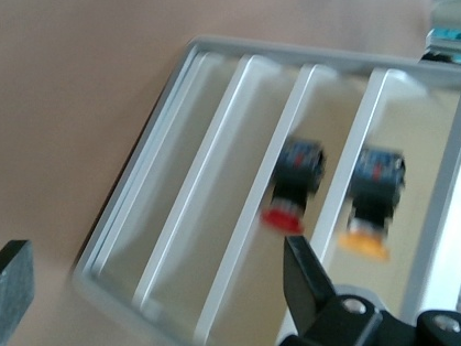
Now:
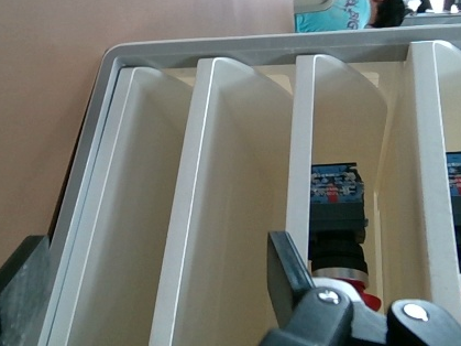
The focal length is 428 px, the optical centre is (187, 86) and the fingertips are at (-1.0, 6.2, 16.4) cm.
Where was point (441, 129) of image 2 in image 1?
[364, 135]
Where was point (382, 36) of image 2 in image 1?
[362, 60]
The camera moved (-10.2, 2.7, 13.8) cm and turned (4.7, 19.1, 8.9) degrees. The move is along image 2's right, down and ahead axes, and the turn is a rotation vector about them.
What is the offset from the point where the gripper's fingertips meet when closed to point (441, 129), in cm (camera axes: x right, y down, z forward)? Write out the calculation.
Same point in image 1: (364, 135)
Lens distortion: small
Without the rotation = (364, 135) rotated by (-4.7, -19.1, -8.9) degrees = (221, 150)
Disparity in x = 221 - 441 = -220 px
Pixels from centre = 221 - 187 = 34 px
Depth = (focal length * move right - pixels from centre * move ahead) / disparity = (428 * (-10.2) - 34 * 13.8) / (-220) = (-4365.6 - 469.2) / (-220) = -4834.8 / (-220) = 22.0 cm
Right of the camera = (x - centre x) * depth / focal length = (441 - 187) * 22.0 / 428 = 13.1 cm
Down from the camera = (y - centre y) * depth / focal length = (129 - 86) * 22.0 / 428 = 2.2 cm
From the fingertips = (right, down, depth) - fingertips = (13.1, 2.2, 22.0) - (-1.0, 6.2, 16.4) = (14.1, -4.0, 5.6) cm
Would closing now pinch that exact spot? no
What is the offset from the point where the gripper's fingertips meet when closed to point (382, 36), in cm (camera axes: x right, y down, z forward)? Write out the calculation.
Same point in image 1: (362, 60)
Lens distortion: small
Without the rotation = (362, 60) rotated by (-4.7, -19.1, -8.9) degrees = (208, 82)
Disparity in x = 208 - 382 = -174 px
Pixels from centre = 208 - 187 = 21 px
Depth = (focal length * move right - pixels from centre * move ahead) / disparity = (428 * (-10.2) - 21 * 13.8) / (-174) = (-4365.6 - 289.8) / (-174) = -4655.4 / (-174) = 26.8 cm
Right of the camera = (x - centre x) * depth / focal length = (382 - 187) * 26.8 / 428 = 12.2 cm
Down from the camera = (y - centre y) * depth / focal length = (36 - 86) * 26.8 / 428 = -3.1 cm
From the fingertips = (right, down, depth) - fingertips = (12.2, -3.1, 26.8) - (-1.0, 6.2, 16.4) = (13.2, -9.3, 10.4) cm
Would closing now pinch that exact spot? no
